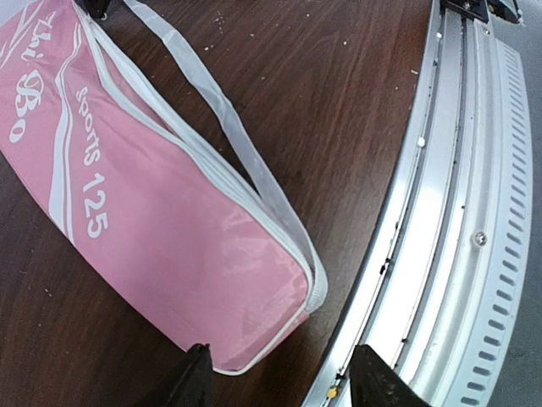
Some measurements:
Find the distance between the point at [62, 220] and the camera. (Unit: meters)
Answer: 0.17m.
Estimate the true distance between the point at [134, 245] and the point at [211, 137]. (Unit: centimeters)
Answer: 9cm.
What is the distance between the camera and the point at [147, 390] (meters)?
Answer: 0.14m.
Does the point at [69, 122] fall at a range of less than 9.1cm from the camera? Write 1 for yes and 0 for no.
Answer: 0
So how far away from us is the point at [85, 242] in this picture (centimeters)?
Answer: 17cm.
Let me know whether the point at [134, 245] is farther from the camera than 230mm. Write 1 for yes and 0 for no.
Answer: 0
